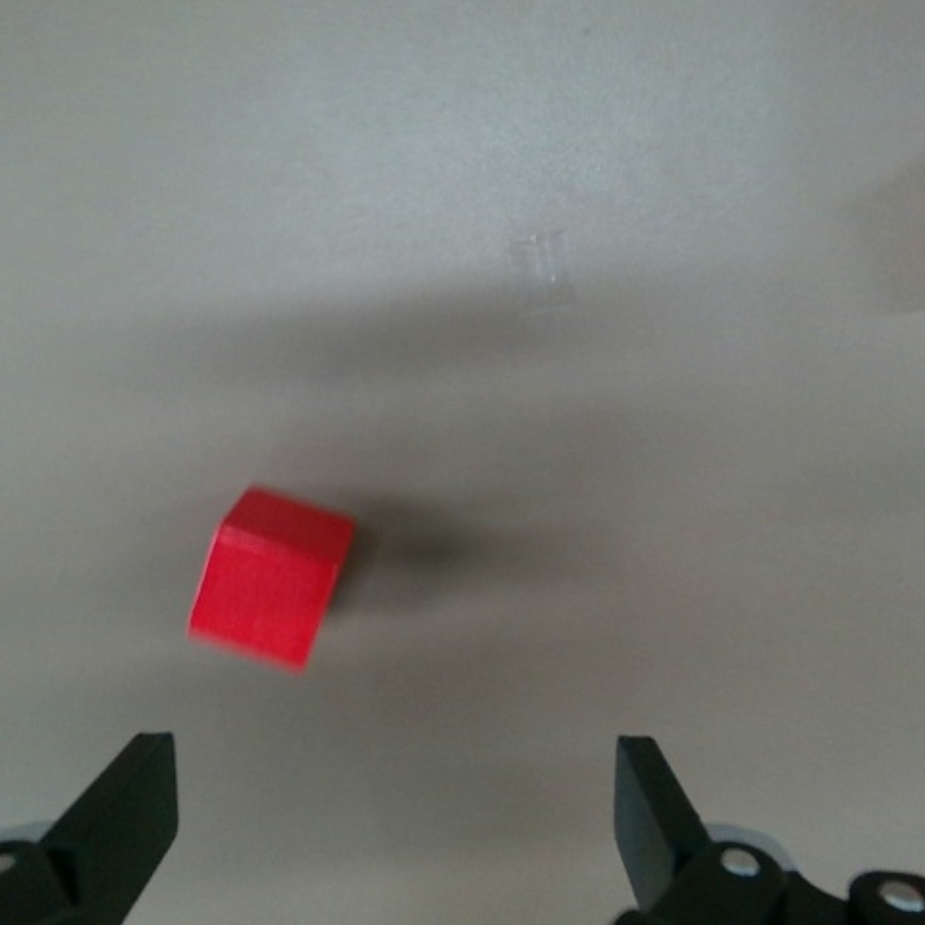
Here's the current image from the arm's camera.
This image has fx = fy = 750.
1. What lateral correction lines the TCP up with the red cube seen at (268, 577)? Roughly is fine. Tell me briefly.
0.06 meters left or so.
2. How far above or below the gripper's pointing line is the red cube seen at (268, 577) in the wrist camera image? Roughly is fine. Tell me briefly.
Estimate: 0.01 meters up.
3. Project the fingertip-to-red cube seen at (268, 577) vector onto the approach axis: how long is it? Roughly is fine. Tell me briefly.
0.13 meters ahead.
